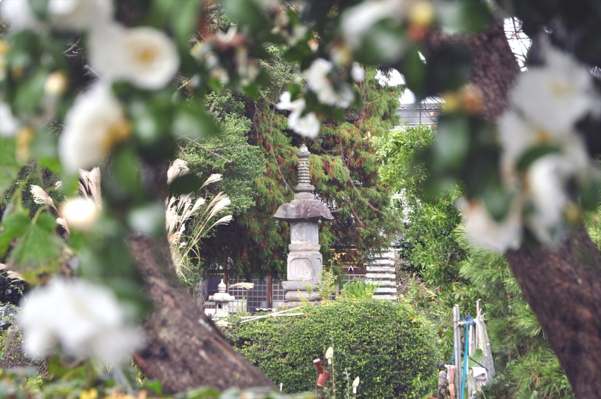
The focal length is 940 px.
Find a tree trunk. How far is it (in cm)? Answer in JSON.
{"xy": [181, 320], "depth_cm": 351.8}
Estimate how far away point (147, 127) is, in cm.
286.5
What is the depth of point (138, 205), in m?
2.887
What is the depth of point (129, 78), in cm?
287.6
